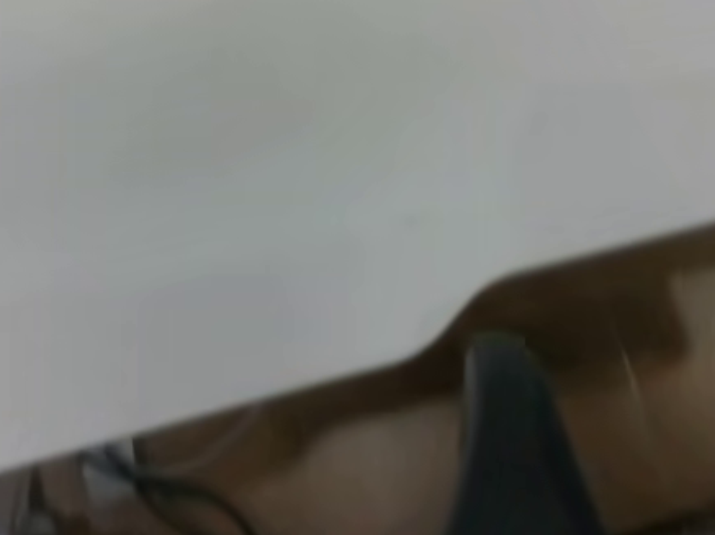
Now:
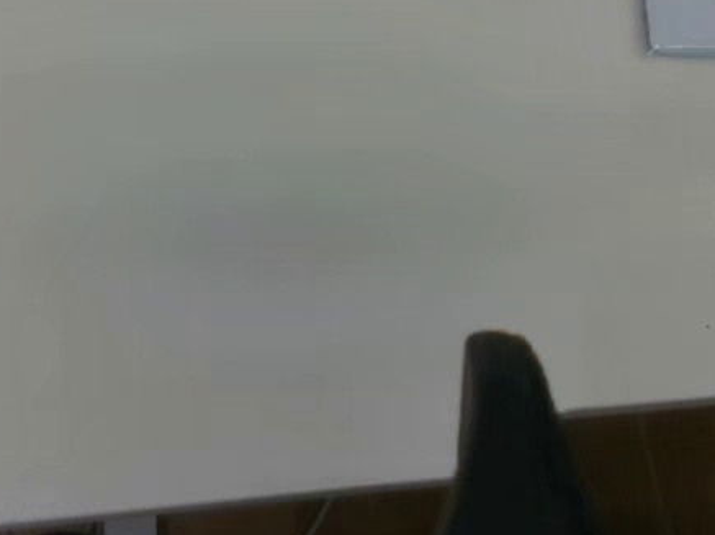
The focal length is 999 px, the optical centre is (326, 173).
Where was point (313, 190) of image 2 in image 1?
[217, 81]
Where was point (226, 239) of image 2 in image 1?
[133, 147]
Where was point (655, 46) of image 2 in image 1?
out of view
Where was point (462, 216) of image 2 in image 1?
[377, 86]
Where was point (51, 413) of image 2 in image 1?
out of view
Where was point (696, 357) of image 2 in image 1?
[626, 197]
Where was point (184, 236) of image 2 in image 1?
[86, 150]
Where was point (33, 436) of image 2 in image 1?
out of view
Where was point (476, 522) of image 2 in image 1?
on the gripper
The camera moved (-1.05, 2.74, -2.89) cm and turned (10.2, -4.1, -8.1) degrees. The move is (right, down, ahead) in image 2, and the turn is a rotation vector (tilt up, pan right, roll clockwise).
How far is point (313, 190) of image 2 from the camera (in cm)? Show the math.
In image 1: (217, 81)
Lens distortion: small
With the camera's turn undone = (217, 81) rotated by (-10.2, 4.1, 8.1) degrees = (290, 249)
Disparity in y = 249 - 190 = 59 px
Pixels from centre = 249 - 173 = 76 px
Depth = (focal length · move down - pixels from centre · move ahead) / disparity = (999 · 2.74 - 76 · (-2.89)) / 59 = (2737.26 - (-219.64)) / 59 = 2956.9 / 59 = 50.1 cm
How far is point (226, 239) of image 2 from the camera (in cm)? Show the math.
In image 1: (133, 147)
Lens distortion: small
With the camera's turn undone = (133, 147) rotated by (-10.2, 4.1, 8.1) degrees = (198, 303)
Disparity in y = 303 - 239 = 64 px
Pixels from centre = 303 - 173 = 130 px
Depth = (focal length · move down - pixels from centre · move ahead) / disparity = (999 · 2.74 - 130 · (-2.89)) / 64 = (2737.26 - (-375.7)) / 64 = 3112.96 / 64 = 48.6 cm
